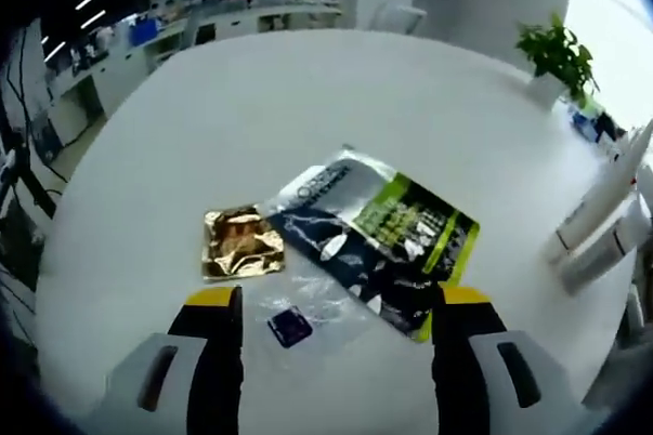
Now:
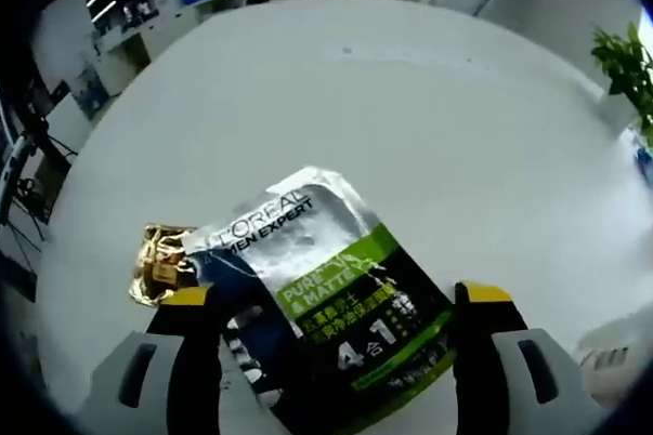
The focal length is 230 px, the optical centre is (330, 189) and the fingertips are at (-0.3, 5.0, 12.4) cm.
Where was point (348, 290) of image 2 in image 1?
[395, 208]
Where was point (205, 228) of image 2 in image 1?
[268, 202]
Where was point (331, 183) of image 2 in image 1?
[355, 156]
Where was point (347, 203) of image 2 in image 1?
[371, 166]
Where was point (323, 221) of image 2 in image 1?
[361, 177]
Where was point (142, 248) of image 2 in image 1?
[204, 232]
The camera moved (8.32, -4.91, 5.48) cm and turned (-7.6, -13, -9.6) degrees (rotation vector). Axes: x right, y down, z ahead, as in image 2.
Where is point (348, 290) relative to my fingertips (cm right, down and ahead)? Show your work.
In image 1: (395, 208)
Lens distortion: small
Corrected for the turn = (395, 208) rotated by (7.6, 13, 9.6) degrees = (454, 194)
Parallax in x = 454 - 348 = 106 px
Pixels from centre = 454 - 330 = 124 px
Depth = (focal length · move right - pixels from centre · move ahead) / parallax = (230 · 8.32 - 124 · 5.48) / 106 = (1913.6 - 679.52) / 106 = 1234.08 / 106 = 11.6 cm
Right of the camera ≈ 1.0 cm
Down from the camera ≈ 5.5 cm
From the fingertips = (right, down, depth) - fingertips = (1.0, 5.5, 11.6) - (-0.3, 5.0, 12.4) = (1.3, 0.5, -0.8) cm
Is that point where the fingertips would close? yes
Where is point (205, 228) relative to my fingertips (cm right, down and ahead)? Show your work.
In image 1: (268, 202)
Lens distortion: too large to triangulate
Depth by eye ≈ 14.1 cm
Right of the camera ≈ -8.7 cm
Down from the camera ≈ 2.7 cm
From the fingertips = (right, down, depth) - fingertips = (-8.7, 2.7, 14.1) - (-0.3, 5.0, 12.4) = (-8.4, -2.3, 1.7) cm
Is that point where the fingertips would close? no
